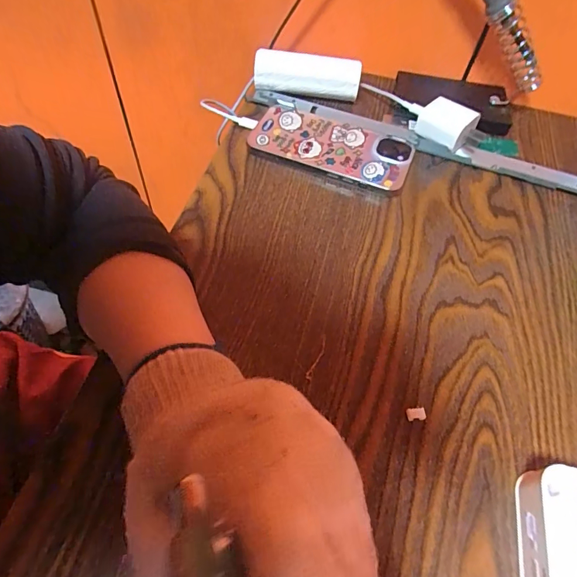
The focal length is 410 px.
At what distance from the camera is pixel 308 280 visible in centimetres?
30.1

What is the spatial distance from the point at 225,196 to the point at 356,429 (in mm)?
206

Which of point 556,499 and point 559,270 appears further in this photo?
point 559,270

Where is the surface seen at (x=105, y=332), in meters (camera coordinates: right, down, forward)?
(-0.110, 0.026, 0.248)

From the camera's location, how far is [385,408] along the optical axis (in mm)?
253

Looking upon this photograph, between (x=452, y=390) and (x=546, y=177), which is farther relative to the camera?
(x=546, y=177)

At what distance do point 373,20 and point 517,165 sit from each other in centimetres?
21.5

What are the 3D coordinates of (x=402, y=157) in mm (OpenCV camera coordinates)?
(101, -116, 365)

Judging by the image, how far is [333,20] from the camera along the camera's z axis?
0.42 meters

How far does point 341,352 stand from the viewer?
0.27 m

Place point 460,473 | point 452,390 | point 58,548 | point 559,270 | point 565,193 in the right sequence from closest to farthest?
point 58,548 < point 460,473 < point 452,390 < point 559,270 < point 565,193

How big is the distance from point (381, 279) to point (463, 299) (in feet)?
0.20

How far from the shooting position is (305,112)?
1.289 ft

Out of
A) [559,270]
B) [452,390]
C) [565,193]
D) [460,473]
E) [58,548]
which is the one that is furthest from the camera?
[565,193]

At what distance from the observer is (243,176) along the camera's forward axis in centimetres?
35.2

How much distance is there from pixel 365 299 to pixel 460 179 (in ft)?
0.53

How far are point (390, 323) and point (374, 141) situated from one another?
18.1 cm

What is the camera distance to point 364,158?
36.2 cm

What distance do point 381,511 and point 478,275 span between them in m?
0.18

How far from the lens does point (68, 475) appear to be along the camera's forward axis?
8.73 inches

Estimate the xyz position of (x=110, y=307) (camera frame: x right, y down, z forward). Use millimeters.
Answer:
(-103, 11, 239)

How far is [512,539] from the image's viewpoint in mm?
220
